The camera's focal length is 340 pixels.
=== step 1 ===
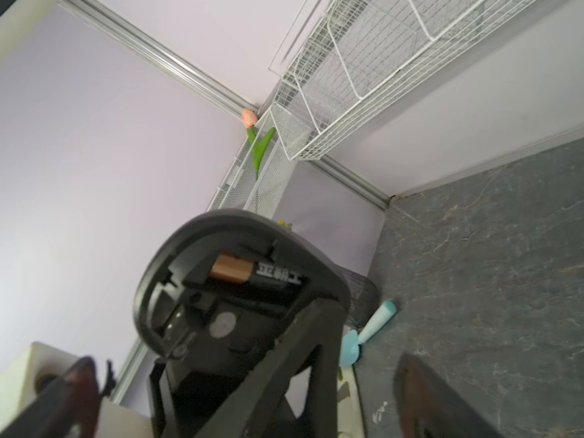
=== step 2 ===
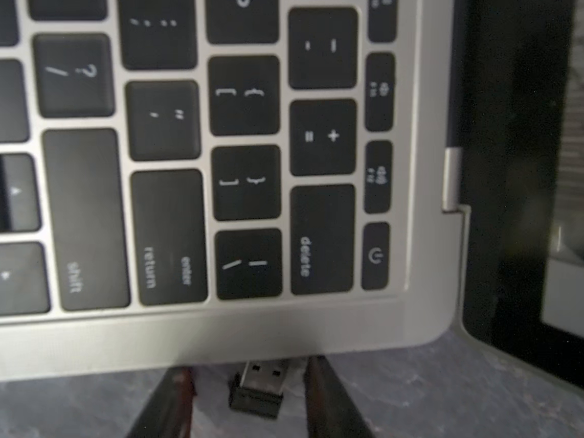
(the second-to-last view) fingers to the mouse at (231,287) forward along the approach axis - 1.2in.
